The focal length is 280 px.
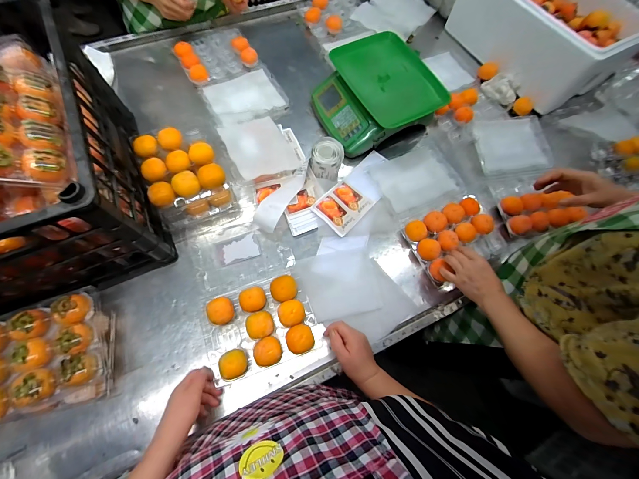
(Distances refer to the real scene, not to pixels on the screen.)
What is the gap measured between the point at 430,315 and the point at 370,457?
1.389 feet

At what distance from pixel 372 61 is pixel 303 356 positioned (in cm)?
77.3

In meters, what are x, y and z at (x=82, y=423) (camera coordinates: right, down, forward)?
(-0.432, 0.335, 0.503)

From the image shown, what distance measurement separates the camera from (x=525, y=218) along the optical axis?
0.703 m

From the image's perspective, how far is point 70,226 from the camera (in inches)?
16.74

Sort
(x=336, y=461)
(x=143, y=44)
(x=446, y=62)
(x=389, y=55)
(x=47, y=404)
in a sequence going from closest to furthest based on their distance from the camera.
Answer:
(x=336, y=461) < (x=47, y=404) < (x=389, y=55) < (x=143, y=44) < (x=446, y=62)

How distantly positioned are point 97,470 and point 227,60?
1.035 meters

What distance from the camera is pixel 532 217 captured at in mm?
723

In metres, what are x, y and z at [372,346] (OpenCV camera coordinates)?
(0.110, 0.220, 0.565)

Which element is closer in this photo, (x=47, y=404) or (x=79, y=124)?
(x=79, y=124)

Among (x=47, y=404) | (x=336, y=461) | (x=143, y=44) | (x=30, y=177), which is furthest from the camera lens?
(x=143, y=44)

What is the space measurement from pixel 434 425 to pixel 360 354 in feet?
0.741

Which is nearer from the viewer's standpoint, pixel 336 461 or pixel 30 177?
pixel 336 461

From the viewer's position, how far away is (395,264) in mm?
673

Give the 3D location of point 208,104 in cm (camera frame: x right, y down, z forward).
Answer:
(-31.5, -38.4, 78.2)

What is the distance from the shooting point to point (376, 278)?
639mm

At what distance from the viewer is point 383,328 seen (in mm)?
608

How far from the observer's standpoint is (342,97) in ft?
2.453

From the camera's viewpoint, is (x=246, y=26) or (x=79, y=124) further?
(x=246, y=26)

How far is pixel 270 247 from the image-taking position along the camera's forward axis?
66.1 cm

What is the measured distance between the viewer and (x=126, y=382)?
1.763 ft

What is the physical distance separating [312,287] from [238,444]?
0.378 m

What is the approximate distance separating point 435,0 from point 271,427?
136.1 centimetres
